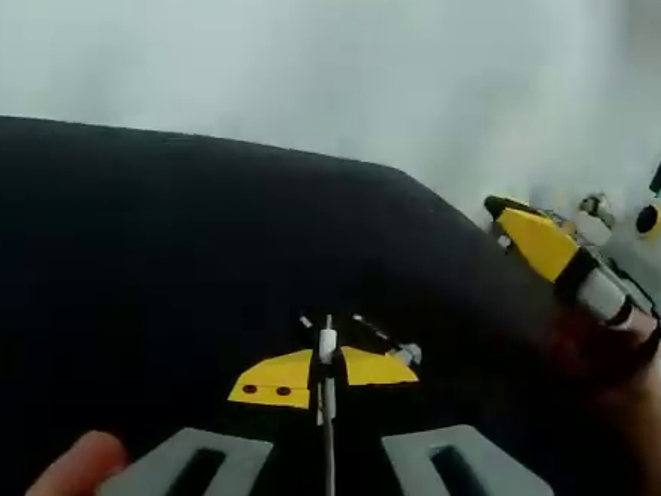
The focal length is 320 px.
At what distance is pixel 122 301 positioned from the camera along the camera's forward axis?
15.1 centimetres

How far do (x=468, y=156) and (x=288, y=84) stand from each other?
609mm

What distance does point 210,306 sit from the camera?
0.596ft

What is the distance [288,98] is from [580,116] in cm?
178.5

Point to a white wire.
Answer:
(330,480)

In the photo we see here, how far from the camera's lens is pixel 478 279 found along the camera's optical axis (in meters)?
0.371

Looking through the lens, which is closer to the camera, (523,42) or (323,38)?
(323,38)

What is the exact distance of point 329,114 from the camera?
49.6 centimetres

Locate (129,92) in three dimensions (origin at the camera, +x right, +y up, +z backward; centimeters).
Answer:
(-25.4, 18.9, -30.5)

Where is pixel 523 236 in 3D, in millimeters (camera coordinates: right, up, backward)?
(108, 4, -154)

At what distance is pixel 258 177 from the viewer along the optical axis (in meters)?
0.358

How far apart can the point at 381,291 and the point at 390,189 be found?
30.2cm

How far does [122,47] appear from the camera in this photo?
0.261 meters

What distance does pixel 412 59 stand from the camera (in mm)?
505

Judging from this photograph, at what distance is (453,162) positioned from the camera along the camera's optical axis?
2.609 ft

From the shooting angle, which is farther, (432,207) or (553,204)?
(553,204)

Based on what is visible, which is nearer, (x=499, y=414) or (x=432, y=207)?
(x=499, y=414)

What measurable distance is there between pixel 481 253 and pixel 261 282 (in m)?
0.369
